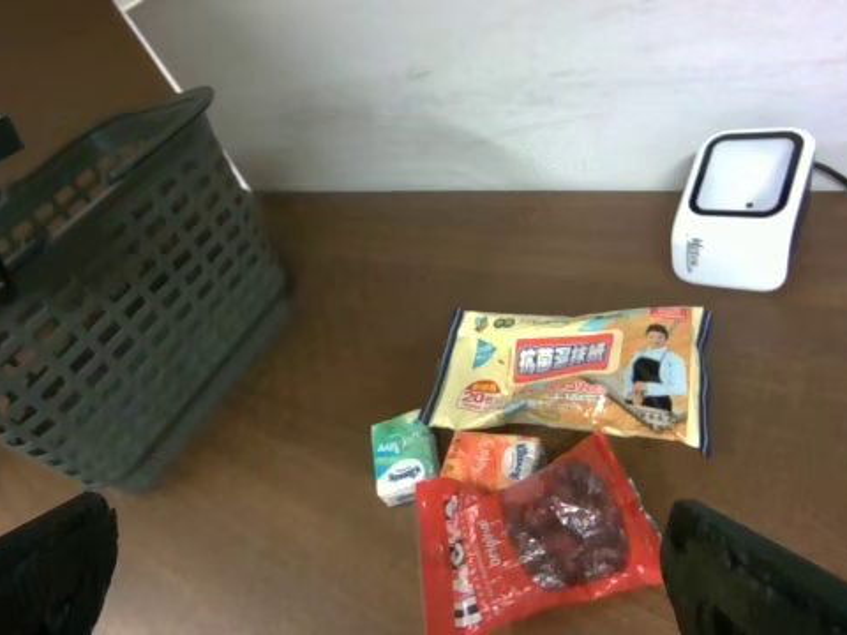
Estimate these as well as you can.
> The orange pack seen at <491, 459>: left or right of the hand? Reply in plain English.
Right, as far as I can tell.
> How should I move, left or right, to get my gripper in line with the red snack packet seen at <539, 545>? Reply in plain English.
That's right.
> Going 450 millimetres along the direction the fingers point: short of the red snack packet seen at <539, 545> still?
nope
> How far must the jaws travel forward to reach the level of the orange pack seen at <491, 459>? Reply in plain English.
Something like 291 millimetres.
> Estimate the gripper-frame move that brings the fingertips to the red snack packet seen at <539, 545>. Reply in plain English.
It's 98 millimetres right, 221 millimetres down and 206 millimetres forward in the gripper's frame.
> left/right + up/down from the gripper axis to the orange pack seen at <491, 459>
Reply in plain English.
In the gripper's frame, pointing the fingers straight at the orange pack seen at <491, 459> calls for a shift of 80 millimetres right and 217 millimetres down.
